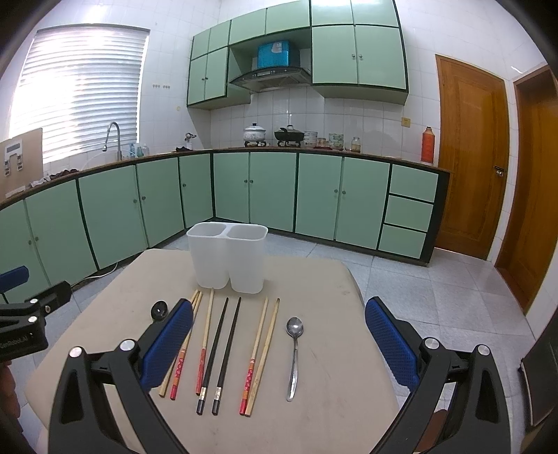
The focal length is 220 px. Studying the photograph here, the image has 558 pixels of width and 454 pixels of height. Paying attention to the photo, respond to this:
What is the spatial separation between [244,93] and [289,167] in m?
1.212

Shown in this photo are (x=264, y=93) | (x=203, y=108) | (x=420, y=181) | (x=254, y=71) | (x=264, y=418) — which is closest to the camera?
(x=264, y=418)

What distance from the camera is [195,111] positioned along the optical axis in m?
2.219

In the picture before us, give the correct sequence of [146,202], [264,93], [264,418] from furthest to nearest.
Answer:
[264,93] → [146,202] → [264,418]

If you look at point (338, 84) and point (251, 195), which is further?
point (251, 195)

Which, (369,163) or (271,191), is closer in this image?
(369,163)

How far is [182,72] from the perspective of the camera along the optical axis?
5.945ft

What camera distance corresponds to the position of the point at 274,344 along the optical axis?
0.302 m

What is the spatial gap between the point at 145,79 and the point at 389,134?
255.9 cm

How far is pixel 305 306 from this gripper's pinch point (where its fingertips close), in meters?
0.280

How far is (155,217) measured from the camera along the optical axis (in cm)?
155.6

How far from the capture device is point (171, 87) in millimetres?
1770

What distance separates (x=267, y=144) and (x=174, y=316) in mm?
2440

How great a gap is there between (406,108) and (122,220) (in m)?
2.625

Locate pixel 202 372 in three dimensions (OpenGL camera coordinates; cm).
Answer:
(-10.6, -18.5, -24.1)

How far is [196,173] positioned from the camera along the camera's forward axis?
1.914 meters

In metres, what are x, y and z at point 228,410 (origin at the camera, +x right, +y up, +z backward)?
(-0.061, -0.211, -0.193)

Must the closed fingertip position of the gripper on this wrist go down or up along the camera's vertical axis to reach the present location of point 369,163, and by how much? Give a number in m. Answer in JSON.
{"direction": "up", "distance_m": 0.579}

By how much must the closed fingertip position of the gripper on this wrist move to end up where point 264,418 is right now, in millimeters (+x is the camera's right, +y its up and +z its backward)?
(-19, -178, -58)

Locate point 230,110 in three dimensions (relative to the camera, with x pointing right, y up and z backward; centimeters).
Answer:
(-63.2, 163.0, -235.4)

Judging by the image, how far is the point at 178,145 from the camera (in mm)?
2164

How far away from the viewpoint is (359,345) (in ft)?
0.968

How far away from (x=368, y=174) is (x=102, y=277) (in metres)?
2.137

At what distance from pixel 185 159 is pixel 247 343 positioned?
1.867m

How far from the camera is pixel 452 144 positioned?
138.7 cm

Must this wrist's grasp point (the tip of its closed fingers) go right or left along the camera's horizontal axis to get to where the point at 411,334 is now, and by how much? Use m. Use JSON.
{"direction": "right", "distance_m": 0.055}

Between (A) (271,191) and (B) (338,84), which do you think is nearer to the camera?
(B) (338,84)
